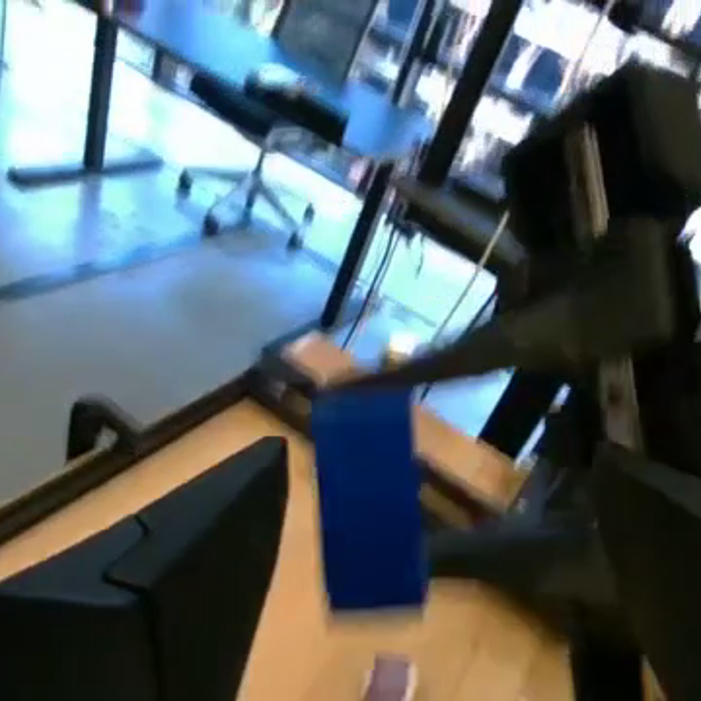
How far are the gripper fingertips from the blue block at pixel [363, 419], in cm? ~2.0 centimetres.
